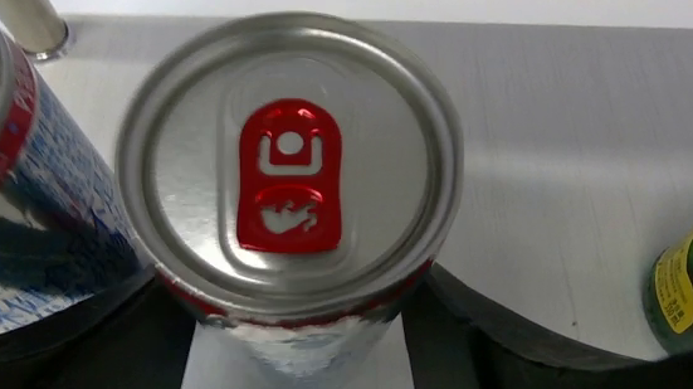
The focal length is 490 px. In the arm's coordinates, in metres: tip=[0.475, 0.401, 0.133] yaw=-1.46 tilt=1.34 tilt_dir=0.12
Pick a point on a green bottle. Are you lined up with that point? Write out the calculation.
Green bottle: pixel (677, 288)
Spot straight below the gripper: (298, 257)
Gap right in the picture ≈ 0.133 m
Gap up in the picture ≈ -0.001 m
Picture right, in the arm's axes = (cos(yaw), sin(yaw)) = (cos(-1.46), sin(-1.46)) = (0.111, -0.994)
Picture up, in the arm's axes = (-sin(yaw), cos(yaw)) = (0.994, 0.111)
Move = gap right · picture right + gap up · picture up = 0.133 · (0.111, -0.994) + (-0.001) · (0.994, 0.111) = (0.014, -0.132) m
Target = tip + move = (0.475, 0.401) + (0.014, -0.132) = (0.489, 0.269) m
Length of the move = √(0.014² + (-0.132)²) = 0.133 m
Lined up (within 0.02 m)? 0.133 ≥ 0.02, so no
